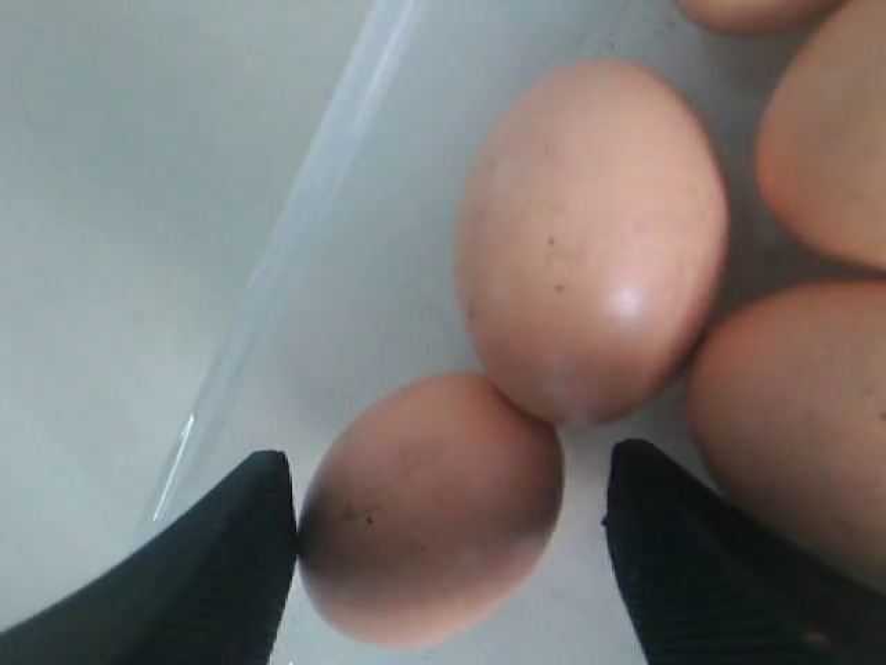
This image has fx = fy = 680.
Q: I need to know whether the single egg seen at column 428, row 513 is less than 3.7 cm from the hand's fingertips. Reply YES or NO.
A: YES
